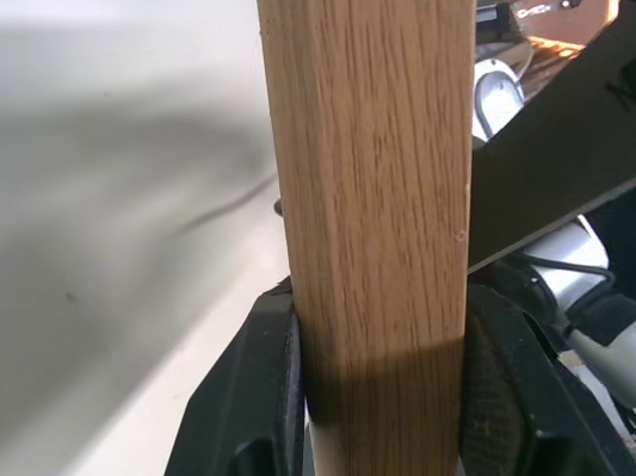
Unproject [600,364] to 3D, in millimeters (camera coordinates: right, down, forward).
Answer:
(184, 83, 295)

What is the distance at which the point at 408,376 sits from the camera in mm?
76

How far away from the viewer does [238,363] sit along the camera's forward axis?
0.229ft

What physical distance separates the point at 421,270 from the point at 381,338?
13 mm

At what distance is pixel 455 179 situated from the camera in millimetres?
72

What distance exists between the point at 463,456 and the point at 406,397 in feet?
0.060

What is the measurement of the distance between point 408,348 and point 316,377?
0.018 meters

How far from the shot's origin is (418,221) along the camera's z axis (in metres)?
0.073

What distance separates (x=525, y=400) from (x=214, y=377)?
0.044 metres

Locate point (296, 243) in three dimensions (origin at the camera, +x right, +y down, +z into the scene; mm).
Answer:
(-3, 1, 78)

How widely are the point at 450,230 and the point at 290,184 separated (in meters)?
0.026

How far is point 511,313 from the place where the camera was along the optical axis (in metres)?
0.078

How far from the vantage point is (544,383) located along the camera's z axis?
62 millimetres

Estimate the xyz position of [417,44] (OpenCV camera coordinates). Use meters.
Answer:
(0.014, -0.027, 0.065)

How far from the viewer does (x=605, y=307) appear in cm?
30.2

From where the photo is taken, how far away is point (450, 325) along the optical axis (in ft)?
0.240

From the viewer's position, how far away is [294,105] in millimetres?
70
